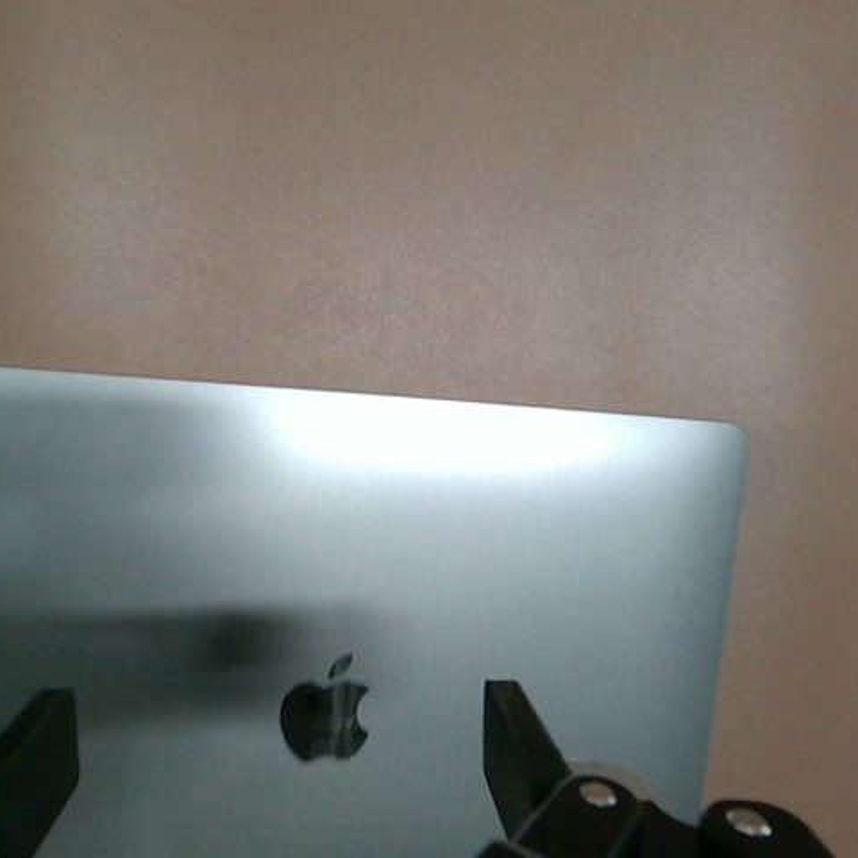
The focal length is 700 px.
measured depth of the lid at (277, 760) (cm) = 23.2
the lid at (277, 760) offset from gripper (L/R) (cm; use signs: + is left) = +0.6
